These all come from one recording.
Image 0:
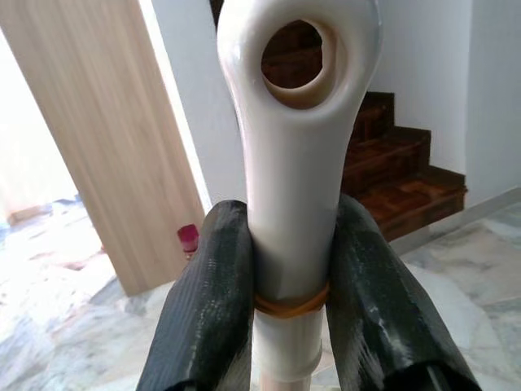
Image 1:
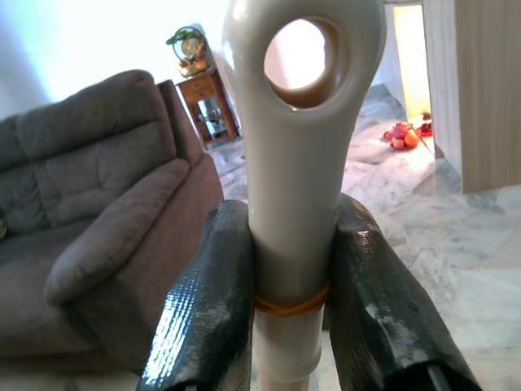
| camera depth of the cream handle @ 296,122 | 2.3 inches |
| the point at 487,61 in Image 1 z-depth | 44.2 inches |
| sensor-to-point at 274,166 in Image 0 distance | 2.5 inches |
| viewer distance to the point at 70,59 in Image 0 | 43.1 inches |
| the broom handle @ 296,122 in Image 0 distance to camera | 2.3 inches |
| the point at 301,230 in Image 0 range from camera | 2.7 inches |
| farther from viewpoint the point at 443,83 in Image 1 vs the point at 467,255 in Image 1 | the point at 443,83 in Image 1 |
